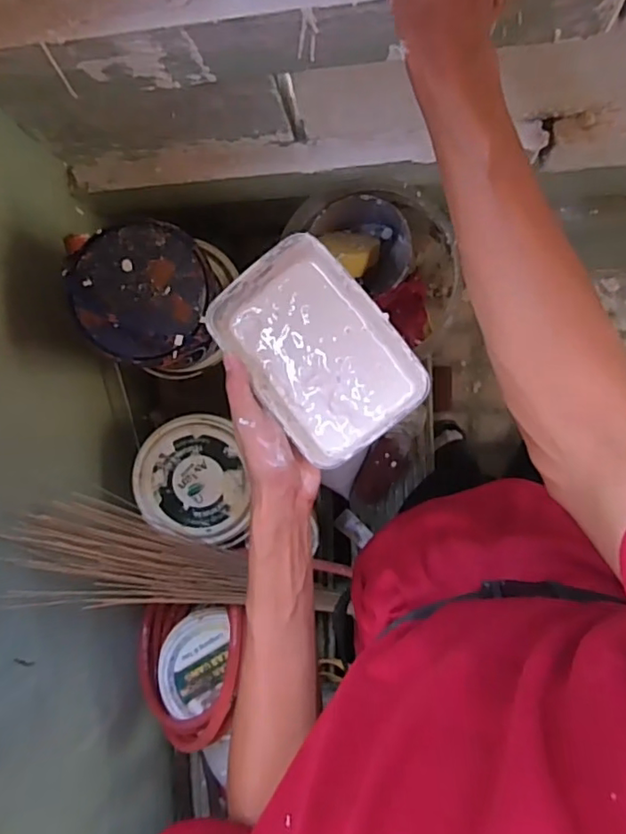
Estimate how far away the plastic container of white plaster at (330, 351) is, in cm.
47.0
